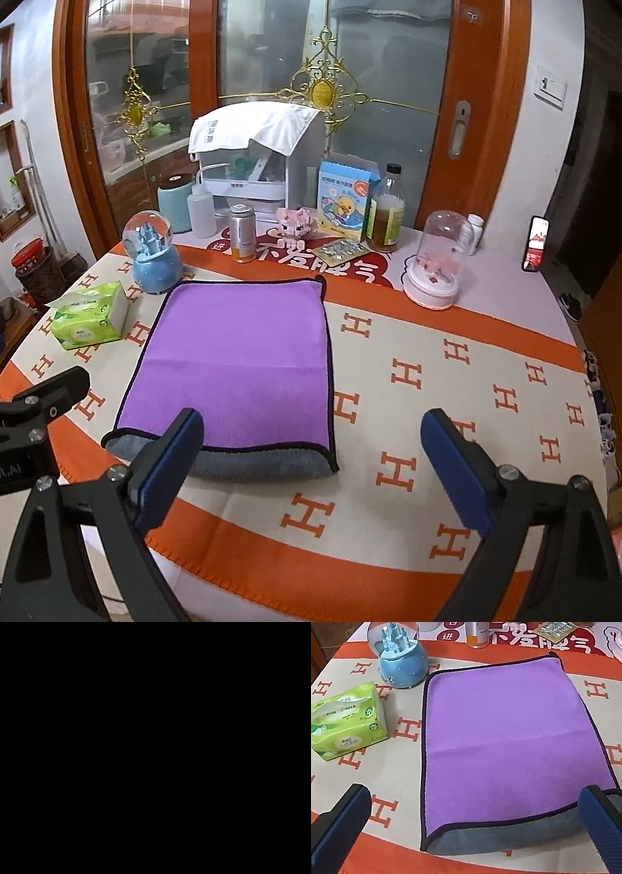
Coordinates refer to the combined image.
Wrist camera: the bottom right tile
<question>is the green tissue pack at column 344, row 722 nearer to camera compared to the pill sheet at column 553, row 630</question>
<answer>Yes.</answer>
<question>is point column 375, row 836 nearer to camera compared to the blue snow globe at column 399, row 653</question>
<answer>Yes.</answer>
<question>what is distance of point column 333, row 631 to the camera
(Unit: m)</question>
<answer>1.139 m or so.</answer>
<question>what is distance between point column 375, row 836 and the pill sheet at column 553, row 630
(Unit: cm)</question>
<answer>About 58.9 cm.</answer>
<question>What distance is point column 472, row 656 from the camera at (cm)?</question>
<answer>About 51.2 cm.</answer>
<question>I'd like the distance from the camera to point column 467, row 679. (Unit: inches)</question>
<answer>I'd estimate 18.3 in.</answer>
